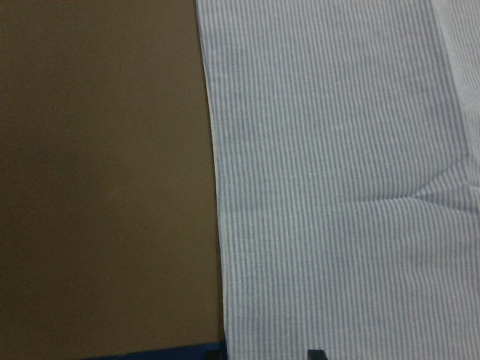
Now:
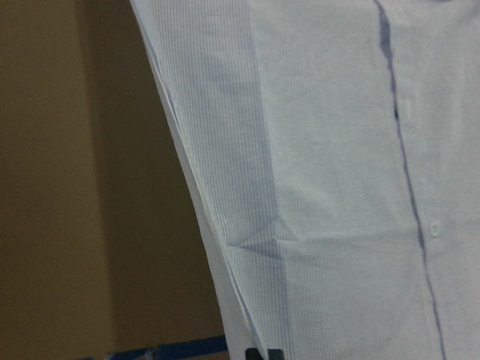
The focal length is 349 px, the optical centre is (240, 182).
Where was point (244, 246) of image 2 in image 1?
[422, 195]
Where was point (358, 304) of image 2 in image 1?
out of view
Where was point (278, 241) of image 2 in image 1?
[471, 188]
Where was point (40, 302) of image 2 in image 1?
[167, 265]
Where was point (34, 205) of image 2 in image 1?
[150, 142]
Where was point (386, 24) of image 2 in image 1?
out of view
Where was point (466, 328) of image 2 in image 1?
out of view
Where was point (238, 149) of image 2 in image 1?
[403, 64]
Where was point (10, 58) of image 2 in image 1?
out of view
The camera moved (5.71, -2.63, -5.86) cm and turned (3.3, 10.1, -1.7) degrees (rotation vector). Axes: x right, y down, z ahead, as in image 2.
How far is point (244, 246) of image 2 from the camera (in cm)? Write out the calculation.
Same point in image 1: (422, 195)
Lens distortion: small
With the camera's turn undone = (422, 195) rotated by (-3.3, -10.1, 1.7) degrees = (349, 218)
Disparity in x = 349 - 244 = 105 px
Pixels from centre = 349 - 240 = 109 px
Depth = (focal length * move right - pixels from centre * move ahead) / disparity = (349 * 5.71 - 109 * (-5.86)) / 105 = (1992.79 - (-638.74)) / 105 = 2631.53 / 105 = 25.1 cm
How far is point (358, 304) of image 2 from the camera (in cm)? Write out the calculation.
Same point in image 1: out of view, so can't triangulate
Depth by eye: about 26.4 cm
